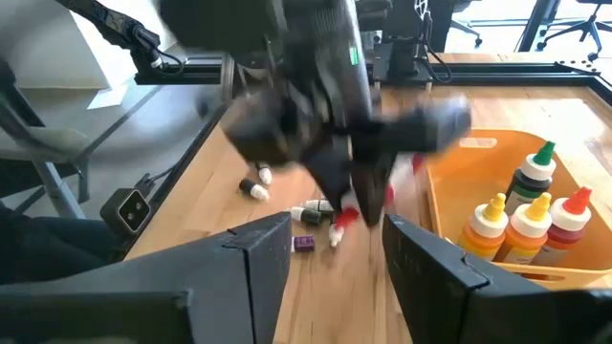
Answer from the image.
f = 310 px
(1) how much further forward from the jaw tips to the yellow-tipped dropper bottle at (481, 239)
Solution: 14.0 centimetres
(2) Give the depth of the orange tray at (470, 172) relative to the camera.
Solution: 43.7 centimetres
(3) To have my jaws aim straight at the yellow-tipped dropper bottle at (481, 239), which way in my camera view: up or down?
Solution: Down
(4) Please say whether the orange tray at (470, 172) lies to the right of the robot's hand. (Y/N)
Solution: Y
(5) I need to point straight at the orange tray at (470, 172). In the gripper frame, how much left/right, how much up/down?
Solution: 21.2 centimetres to the right, 9.9 centimetres down
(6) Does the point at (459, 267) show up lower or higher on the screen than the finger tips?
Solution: Lower
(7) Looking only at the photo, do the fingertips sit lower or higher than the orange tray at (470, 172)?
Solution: Lower
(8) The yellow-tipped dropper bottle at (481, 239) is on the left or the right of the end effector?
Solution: Right
